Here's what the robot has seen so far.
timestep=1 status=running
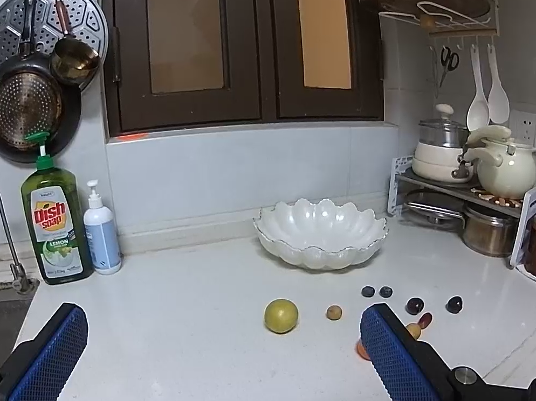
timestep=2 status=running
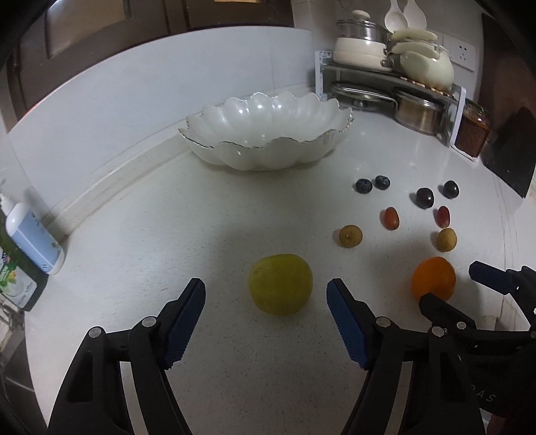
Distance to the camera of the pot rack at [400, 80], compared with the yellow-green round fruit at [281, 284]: farther.
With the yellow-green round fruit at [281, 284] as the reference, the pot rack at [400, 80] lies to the right in the picture.
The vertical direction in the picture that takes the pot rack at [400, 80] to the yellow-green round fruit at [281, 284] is down.
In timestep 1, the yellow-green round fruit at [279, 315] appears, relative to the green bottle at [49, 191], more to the right.
